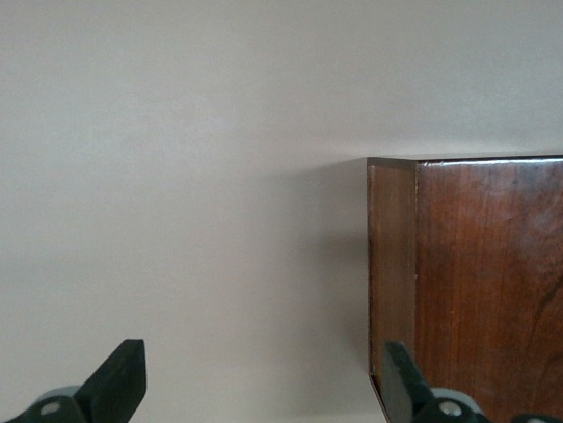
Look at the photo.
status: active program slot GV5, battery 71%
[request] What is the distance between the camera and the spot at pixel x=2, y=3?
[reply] about 54.9 centimeters
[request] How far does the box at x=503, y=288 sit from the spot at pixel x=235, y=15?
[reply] about 47.7 centimeters
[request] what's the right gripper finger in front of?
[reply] a brown wooden box or cabinet
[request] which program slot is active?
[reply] the active program slot is GV5.
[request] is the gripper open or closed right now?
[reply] open
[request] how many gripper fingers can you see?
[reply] two
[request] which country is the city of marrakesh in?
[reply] morocco
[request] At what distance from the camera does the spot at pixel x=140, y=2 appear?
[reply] about 55.0 centimeters
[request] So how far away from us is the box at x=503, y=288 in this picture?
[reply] about 39.7 centimeters
